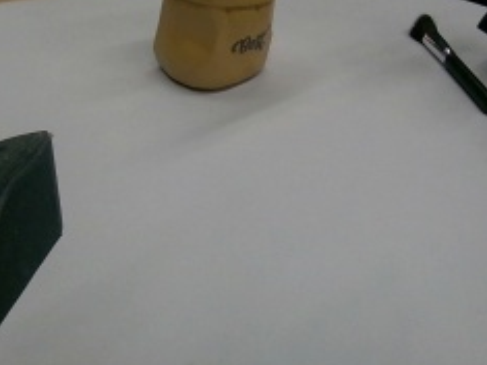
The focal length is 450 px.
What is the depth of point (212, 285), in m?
0.182
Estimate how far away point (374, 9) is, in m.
0.496
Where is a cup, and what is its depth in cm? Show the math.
Pixel: (214, 32)
Endpoints: (163, 10), (269, 28)
Span in pixels = sqrt((269 - 163)**2 + (28 - 10)**2) = 108 px
Physical span ~ 7.2 cm
Distance from the camera = focal length * physical span / span in pixels = 450 * 7.2 / 108 = 30.0 cm
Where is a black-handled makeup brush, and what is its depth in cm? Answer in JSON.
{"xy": [425, 32], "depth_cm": 41.4}
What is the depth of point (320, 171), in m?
0.252
